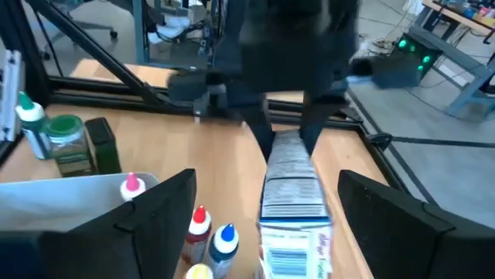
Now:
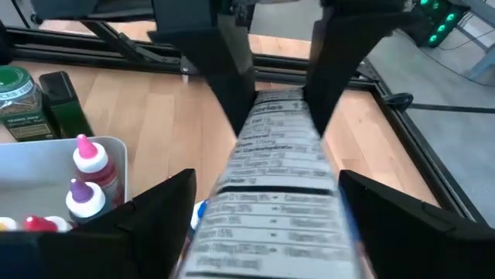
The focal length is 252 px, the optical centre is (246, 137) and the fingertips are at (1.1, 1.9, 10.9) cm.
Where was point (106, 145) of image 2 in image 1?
[145, 180]
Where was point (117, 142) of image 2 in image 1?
[153, 178]
